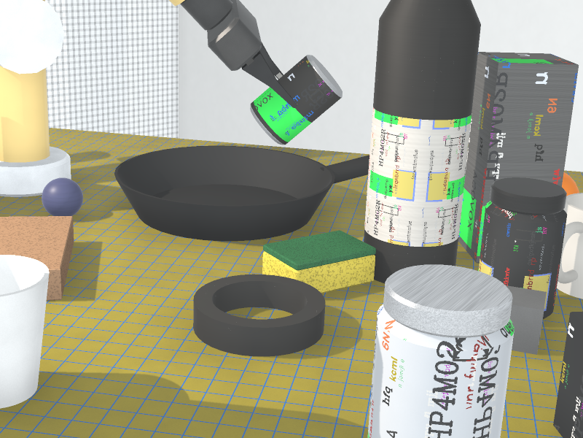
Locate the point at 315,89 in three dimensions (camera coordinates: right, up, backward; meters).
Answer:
(0.031, 0.171, -1.199)

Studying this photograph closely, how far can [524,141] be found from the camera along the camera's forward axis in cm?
85.5

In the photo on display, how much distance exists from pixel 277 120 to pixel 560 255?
0.55 metres

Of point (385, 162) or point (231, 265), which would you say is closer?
point (385, 162)

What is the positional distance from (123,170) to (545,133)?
0.45 metres

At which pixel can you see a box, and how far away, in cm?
(514, 128), 85.0 cm

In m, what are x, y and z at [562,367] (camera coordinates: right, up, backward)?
(0.177, -0.096, -0.592)

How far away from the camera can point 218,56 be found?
113.6 cm

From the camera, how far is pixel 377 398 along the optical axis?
19.75 inches

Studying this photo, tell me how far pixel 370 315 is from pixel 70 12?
383.8 centimetres

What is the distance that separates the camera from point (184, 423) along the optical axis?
1.943ft

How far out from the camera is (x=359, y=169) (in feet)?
3.42

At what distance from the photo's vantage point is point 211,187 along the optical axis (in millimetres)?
1081

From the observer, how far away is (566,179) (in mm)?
956

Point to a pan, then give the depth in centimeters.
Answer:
(229, 186), 109.0 centimeters

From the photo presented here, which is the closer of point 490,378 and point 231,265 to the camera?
point 490,378

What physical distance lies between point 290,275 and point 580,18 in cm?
256.2

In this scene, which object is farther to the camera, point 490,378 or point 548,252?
point 548,252

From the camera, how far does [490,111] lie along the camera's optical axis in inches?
33.40
